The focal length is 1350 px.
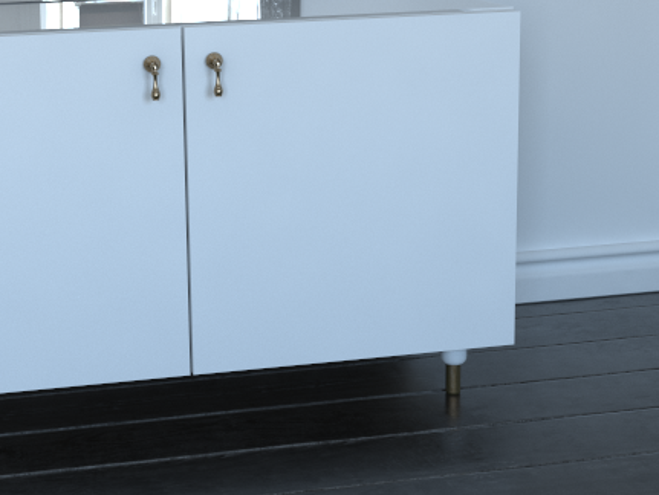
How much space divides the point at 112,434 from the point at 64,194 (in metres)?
0.47

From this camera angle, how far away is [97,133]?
2209 millimetres

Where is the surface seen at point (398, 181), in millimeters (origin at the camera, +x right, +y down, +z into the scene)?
(119, -118, 2389)

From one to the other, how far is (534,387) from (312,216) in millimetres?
605

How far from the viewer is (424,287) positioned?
2.46 metres

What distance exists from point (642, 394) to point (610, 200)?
65 centimetres

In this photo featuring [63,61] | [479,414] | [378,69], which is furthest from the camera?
[479,414]

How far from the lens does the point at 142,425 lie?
2.46m

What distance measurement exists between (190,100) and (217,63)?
0.28ft

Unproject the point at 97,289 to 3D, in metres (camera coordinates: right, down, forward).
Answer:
(-0.40, 0.07, 2.28)

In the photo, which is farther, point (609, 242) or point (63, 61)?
point (609, 242)

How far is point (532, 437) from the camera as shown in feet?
8.00

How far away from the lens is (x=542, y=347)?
2.87 m

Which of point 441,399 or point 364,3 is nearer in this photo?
point 441,399

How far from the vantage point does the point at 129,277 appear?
7.51ft

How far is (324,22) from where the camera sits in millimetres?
2273

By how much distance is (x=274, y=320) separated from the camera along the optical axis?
7.84 ft

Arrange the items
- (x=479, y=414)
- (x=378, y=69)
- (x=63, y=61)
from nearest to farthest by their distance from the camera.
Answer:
1. (x=63, y=61)
2. (x=378, y=69)
3. (x=479, y=414)

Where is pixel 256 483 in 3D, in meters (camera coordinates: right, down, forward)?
(-0.12, 0.38, 2.25)

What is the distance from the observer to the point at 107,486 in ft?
7.30

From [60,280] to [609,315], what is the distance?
1342mm

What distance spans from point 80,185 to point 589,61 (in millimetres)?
1333

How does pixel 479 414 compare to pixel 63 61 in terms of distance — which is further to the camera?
pixel 479 414
